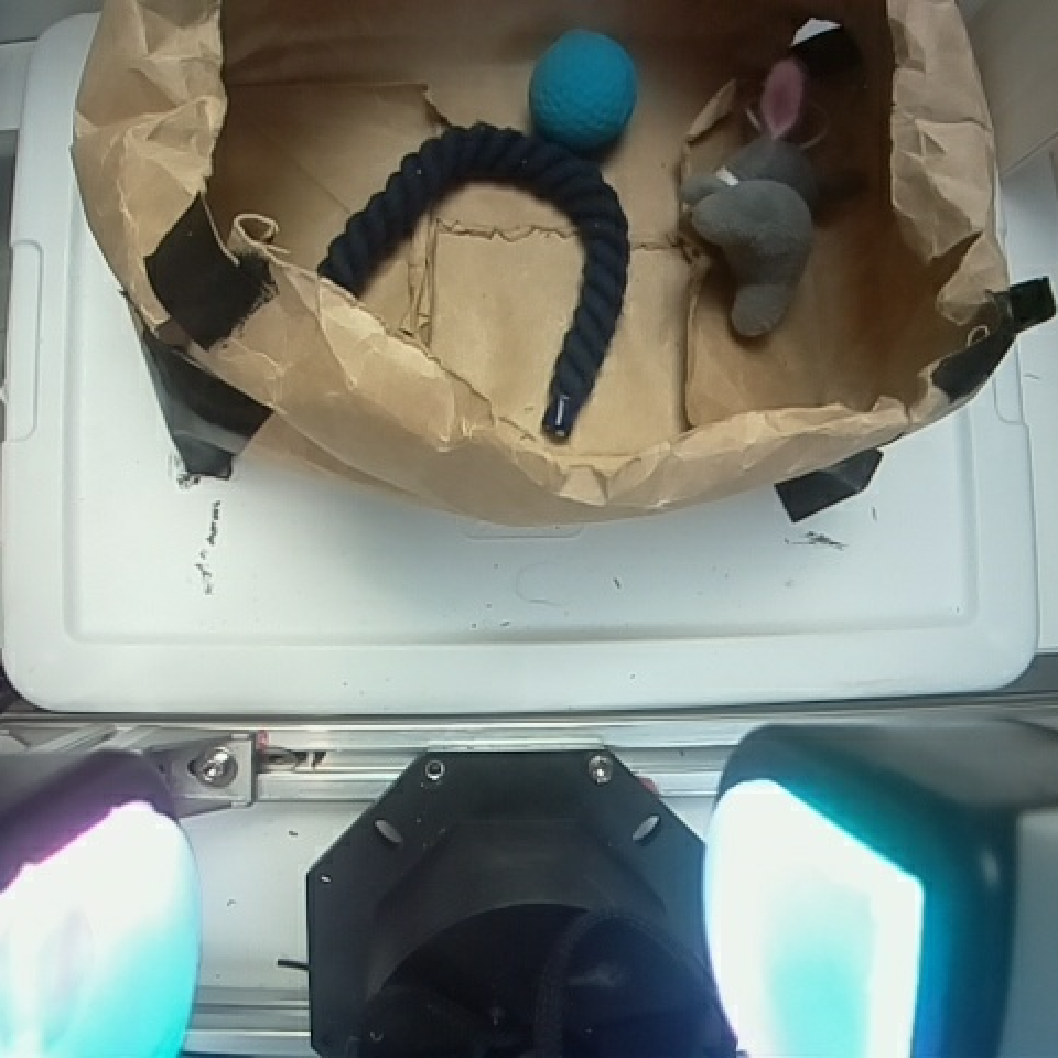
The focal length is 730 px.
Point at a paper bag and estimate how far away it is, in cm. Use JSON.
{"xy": [243, 126], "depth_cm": 28.7}
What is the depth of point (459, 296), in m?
0.29
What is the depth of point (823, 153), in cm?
26.0
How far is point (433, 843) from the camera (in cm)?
25.0
